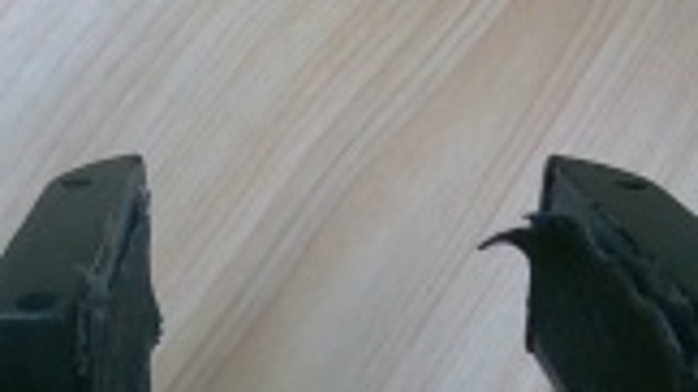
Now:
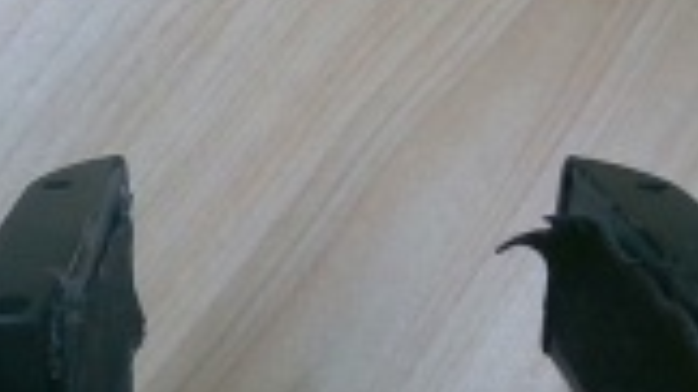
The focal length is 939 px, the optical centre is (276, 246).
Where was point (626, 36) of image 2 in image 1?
[592, 58]
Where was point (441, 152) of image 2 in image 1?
[396, 189]
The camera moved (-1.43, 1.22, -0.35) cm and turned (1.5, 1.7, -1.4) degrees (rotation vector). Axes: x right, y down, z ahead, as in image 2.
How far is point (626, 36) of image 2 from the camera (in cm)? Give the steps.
Match in image 1: (592, 58)
Lens distortion: small
Corrected for the turn = (592, 58) rotated by (-1.5, -1.7, 1.4) degrees = (564, 92)
Parallax in x = 564 - 626 = -62 px
Pixels from centre = 564 - 276 = 288 px
Depth = (focal length * move right - pixels from centre * move ahead) / parallax = (939 * (-1.43) - 288 * (-0.35)) / (-62) = (-1342.77 - (-100.8)) / (-62) = -1241.97 / (-62) = 20.0 cm
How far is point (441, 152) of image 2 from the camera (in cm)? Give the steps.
Match in image 1: (396, 189)
Lens distortion: small
Corrected for the turn = (396, 189) rotated by (-1.5, -1.7, 1.4) degrees = (369, 216)
Parallax in x = 369 - 441 = -72 px
Pixels from centre = 369 - 276 = 93 px
Depth = (focal length * move right - pixels from centre * move ahead) / parallax = (939 * (-1.43) - 93 * (-0.35)) / (-72) = (-1342.77 - (-32.55)) / (-72) = -1310.22 / (-72) = 18.2 cm
